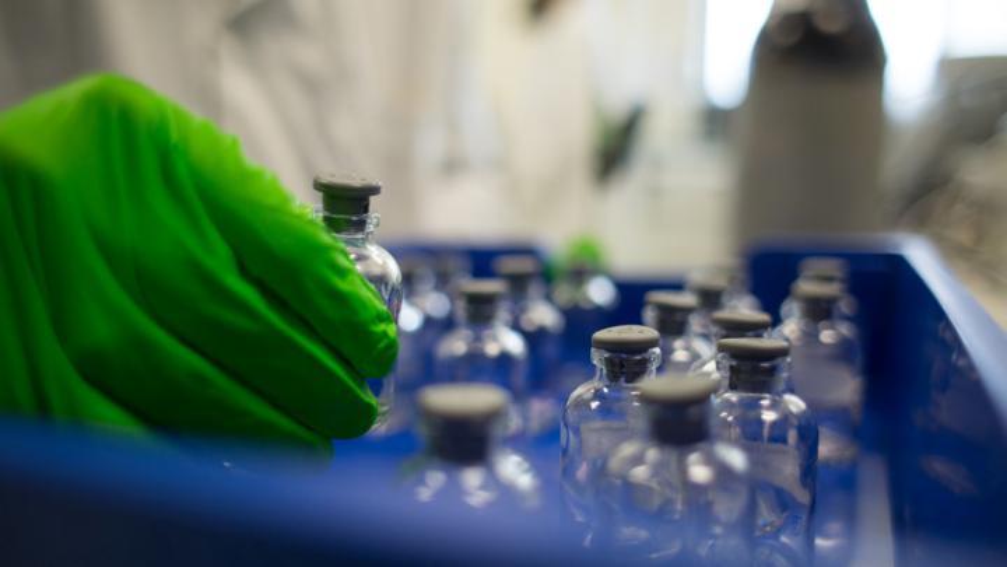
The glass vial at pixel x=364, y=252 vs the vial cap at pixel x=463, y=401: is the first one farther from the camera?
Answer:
yes
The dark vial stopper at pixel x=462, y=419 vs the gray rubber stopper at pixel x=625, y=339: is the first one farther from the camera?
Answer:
no
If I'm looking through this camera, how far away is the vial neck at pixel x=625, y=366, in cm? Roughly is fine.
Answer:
approximately 36cm
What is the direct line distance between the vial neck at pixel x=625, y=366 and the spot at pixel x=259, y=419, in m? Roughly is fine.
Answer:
approximately 0.10m
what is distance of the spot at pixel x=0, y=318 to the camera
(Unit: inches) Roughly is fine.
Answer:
approximately 13in
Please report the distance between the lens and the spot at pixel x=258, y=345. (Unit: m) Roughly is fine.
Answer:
approximately 0.34m
